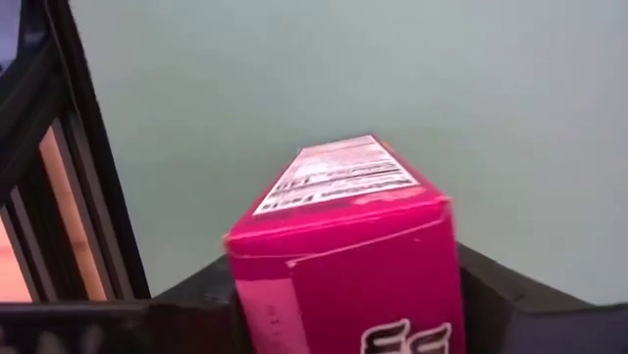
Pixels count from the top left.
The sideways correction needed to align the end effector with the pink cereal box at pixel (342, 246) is 0.5 cm to the left.
